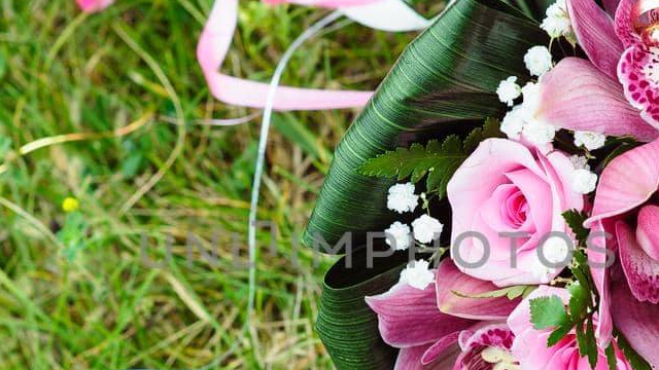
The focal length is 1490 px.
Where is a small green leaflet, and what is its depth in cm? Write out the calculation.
Location: (427, 160)
Edge pixels: (365, 175), (493, 125)
Size in pixels = √((493 - 365)² + (175 - 125)²) = 137 px
True size ≈ 4.2 cm
Distance from the camera = focal length · true size / size in pixels = 1490 · 4.2 / 137 = 45.7 cm
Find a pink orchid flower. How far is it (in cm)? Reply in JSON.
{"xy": [645, 62], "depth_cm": 43.2}
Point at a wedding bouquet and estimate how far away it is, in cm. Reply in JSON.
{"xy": [603, 155], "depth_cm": 45.0}
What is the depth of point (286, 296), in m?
0.63
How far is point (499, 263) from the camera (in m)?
0.44
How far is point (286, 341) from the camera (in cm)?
63.0
